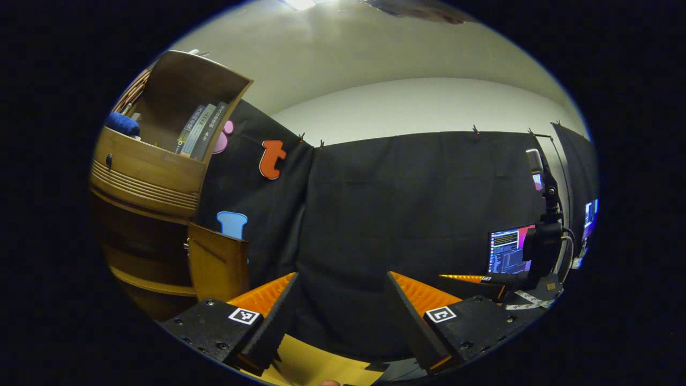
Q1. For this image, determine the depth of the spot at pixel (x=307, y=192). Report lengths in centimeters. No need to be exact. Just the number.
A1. 95

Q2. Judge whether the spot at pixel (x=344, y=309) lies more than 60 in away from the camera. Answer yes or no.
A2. No.

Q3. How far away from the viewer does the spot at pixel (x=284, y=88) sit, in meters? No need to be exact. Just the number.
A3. 1.46

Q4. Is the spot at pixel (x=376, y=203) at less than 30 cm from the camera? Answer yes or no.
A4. No.

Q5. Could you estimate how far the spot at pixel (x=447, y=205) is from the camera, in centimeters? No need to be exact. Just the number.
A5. 60

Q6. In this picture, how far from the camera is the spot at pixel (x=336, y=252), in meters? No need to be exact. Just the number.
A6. 0.76

